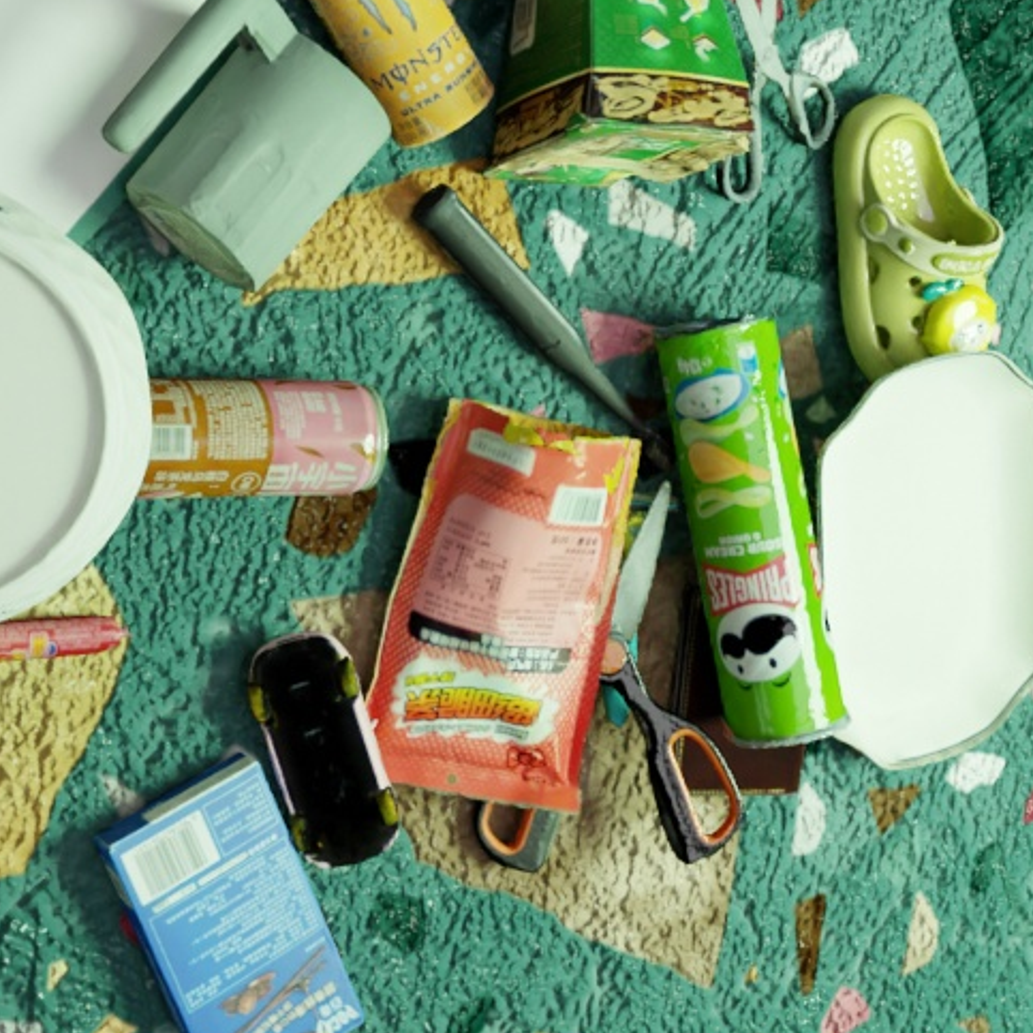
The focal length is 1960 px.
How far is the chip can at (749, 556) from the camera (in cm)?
109.3
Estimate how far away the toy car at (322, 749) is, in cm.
98.9
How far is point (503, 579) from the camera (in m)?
0.994
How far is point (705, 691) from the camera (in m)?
1.137
